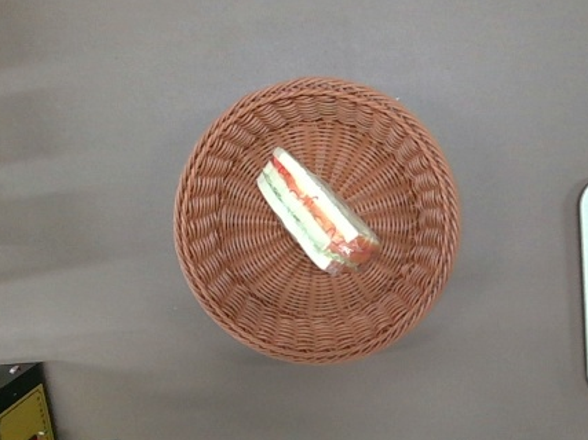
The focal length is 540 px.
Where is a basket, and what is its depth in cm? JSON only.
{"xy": [252, 278], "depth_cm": 60.3}
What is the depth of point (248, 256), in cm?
59.8
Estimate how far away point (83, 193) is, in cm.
59.6
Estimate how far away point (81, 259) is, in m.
0.612
